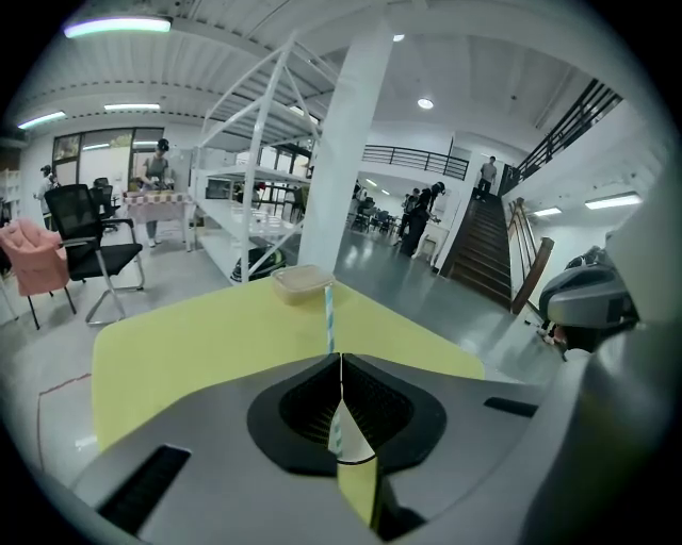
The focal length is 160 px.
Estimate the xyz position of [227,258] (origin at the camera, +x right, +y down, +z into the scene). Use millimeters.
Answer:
(-1184, -176, 1516)

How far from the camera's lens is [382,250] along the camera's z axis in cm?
295.2

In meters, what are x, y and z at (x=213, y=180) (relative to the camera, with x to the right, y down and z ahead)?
(-3.676, -2.780, 3.631)

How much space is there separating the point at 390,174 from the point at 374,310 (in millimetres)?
6640

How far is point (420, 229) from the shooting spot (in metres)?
2.95

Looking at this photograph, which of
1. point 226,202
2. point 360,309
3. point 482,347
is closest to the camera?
point 360,309

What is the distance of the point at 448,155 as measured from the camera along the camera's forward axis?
4.37m

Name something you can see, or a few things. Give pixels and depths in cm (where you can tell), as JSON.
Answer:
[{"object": "white column", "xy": [346, 150], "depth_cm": 91.8}, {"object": "straw", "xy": [328, 314]}]

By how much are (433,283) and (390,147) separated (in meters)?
5.89

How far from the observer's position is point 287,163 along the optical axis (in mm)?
5726

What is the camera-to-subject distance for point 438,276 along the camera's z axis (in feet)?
7.86

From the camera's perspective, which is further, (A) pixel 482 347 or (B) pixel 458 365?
(A) pixel 482 347

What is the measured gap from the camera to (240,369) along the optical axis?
209 mm

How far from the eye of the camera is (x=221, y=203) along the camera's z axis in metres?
1.78

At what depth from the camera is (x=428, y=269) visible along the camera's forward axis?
8.483ft

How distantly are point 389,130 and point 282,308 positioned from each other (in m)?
7.77

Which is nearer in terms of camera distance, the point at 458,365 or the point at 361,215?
the point at 458,365

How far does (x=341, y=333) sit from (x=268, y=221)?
1.25m
